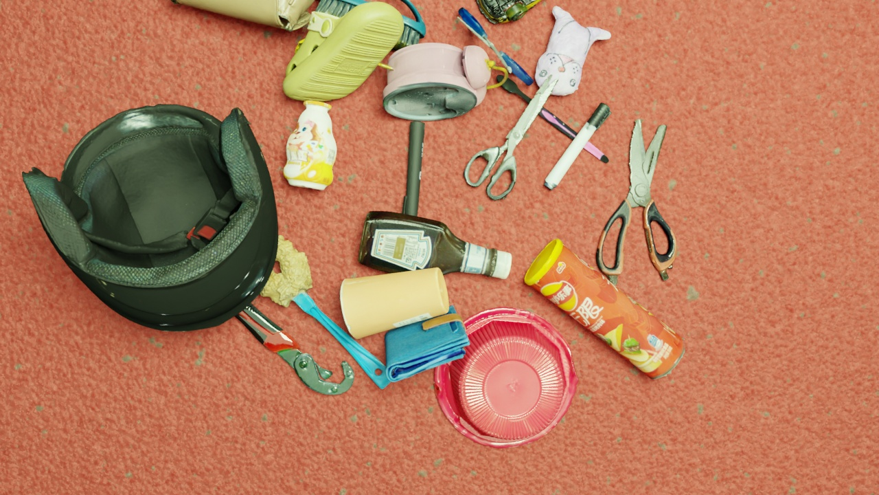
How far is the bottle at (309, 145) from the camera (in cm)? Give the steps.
Edge pixels: (317, 101), (305, 187)
Real size across the view ≈ 11.1 cm
Apparent size = √((317 − 305)² + (187 − 101)²) = 87 px
Focal length ≈ 630 px
Depth = focal length × real size / apparent size = 630 × 11.1 / 87 = 80.4 cm
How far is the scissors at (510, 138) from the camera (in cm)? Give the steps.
Edge pixels: (556, 79), (486, 192)
Real size across the view ≈ 17.3 cm
Apparent size = √((556 − 486)² + (192 − 79)²) = 133 px
Depth = focal length × real size / apparent size = 630 × 17.3 / 133 = 81.9 cm
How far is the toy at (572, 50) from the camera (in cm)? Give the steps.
Edge pixels: (587, 27), (553, 95)
Real size across the view ≈ 10.0 cm
Apparent size = √((587 − 553)² + (95 − 27)²) = 76 px
Depth = focal length × real size / apparent size = 630 × 10.0 / 76 = 82.9 cm
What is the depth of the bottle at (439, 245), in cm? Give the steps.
Edge pixels: (361, 238), (512, 257)
Real size across the view ≈ 19.8 cm
Apparent size = √((512 − 361)² + (257 − 238)²) = 152 px
Depth = focal length × real size / apparent size = 630 × 19.8 / 152 = 82.1 cm
